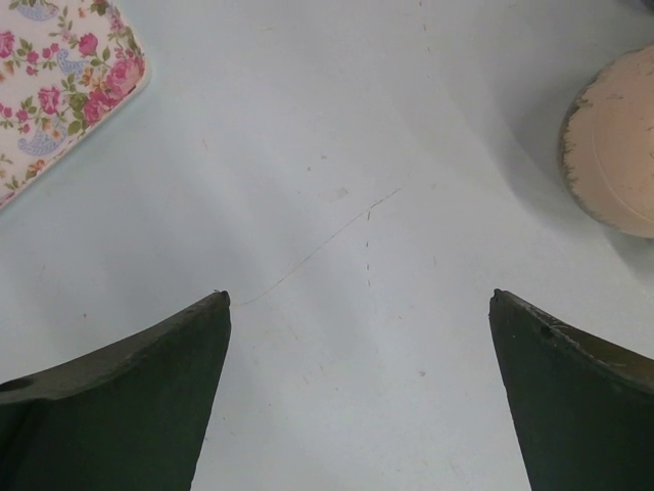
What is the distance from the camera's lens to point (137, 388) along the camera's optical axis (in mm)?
92

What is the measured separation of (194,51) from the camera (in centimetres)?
31.3

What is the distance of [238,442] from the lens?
32.8 cm

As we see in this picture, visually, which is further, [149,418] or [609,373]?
[149,418]

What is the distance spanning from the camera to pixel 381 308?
29.8 centimetres

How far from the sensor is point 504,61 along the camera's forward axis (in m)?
0.270

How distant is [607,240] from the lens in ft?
0.863

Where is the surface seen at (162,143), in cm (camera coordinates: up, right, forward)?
(7.2, -11.6, 32.3)

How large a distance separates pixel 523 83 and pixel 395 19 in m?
0.092

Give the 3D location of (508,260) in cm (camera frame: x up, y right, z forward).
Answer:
(-1.0, 11.9, 27.7)

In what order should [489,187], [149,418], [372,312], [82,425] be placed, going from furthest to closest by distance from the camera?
[372,312] → [489,187] → [149,418] → [82,425]

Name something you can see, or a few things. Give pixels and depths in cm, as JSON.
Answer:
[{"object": "floral tray", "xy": [10, 92], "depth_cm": 34.2}]

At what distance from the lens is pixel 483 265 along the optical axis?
0.922 feet

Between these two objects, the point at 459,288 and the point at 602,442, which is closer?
the point at 602,442

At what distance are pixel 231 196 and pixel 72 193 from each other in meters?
0.125

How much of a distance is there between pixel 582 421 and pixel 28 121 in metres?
0.395

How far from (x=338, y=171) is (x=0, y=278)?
0.278 m

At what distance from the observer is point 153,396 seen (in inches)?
3.85
